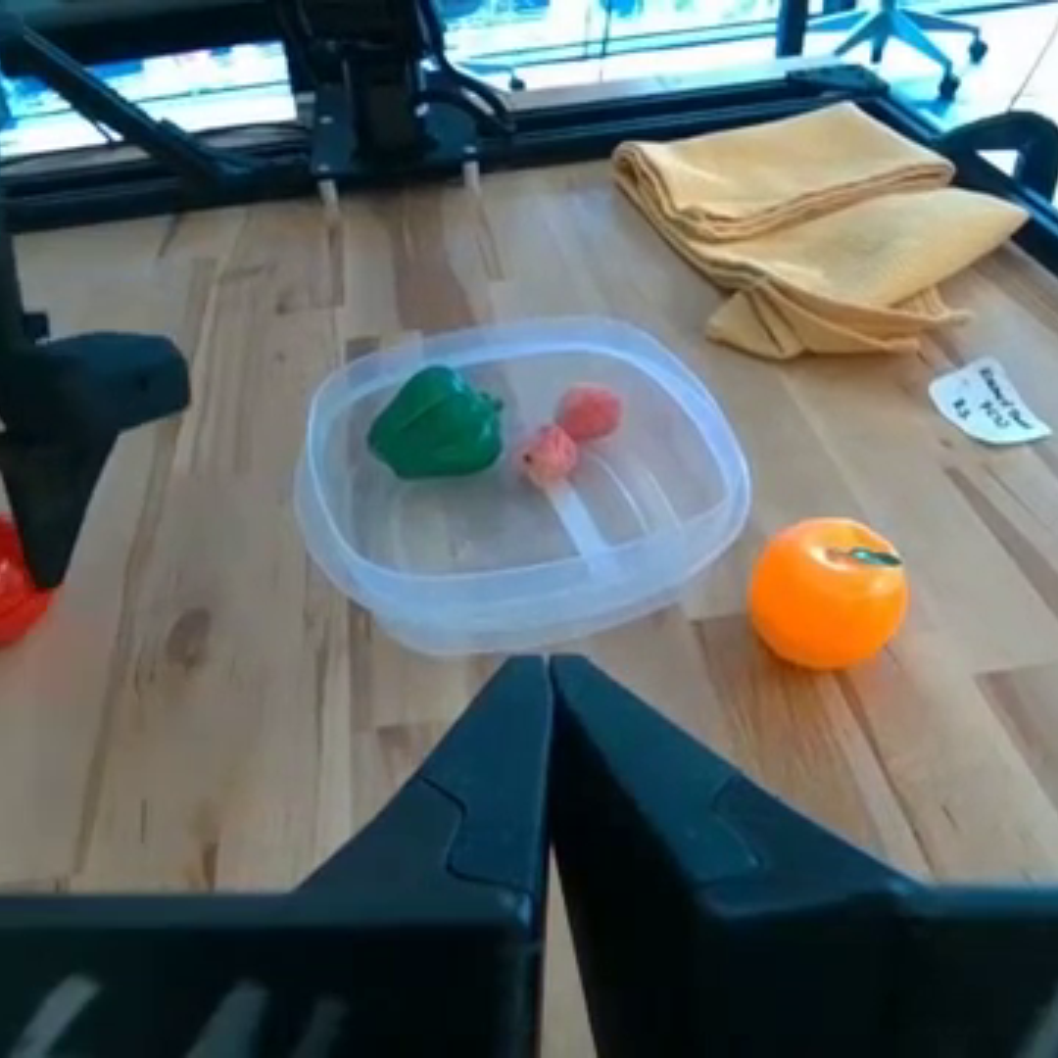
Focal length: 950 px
[request] Is a finger opening of 3.7 in too small for the orange at pixel (x=827, y=589)?
[reply] Nope
[request] Answer right or left: where is the tupperware at pixel (x=386, y=574) relative to the orange at pixel (x=827, y=589) in the photo?
[reply] Left
